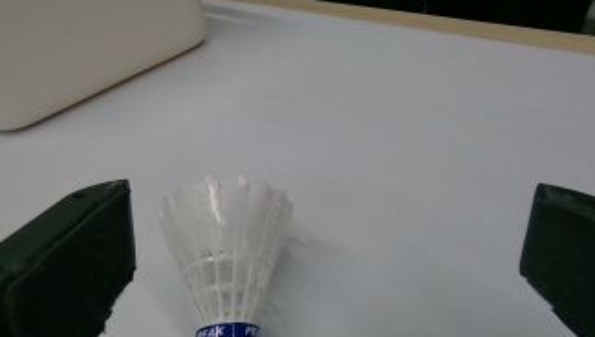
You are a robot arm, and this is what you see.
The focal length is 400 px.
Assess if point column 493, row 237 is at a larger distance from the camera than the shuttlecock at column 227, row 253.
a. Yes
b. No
a

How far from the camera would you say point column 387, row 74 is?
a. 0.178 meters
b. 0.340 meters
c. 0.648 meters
b

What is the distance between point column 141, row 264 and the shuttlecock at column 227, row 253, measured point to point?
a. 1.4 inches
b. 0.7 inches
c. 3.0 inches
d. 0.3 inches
c

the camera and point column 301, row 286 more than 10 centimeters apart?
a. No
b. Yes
b

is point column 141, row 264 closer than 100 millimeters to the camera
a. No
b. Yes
a

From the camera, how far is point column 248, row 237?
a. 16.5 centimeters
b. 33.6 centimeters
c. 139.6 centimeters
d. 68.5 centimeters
a

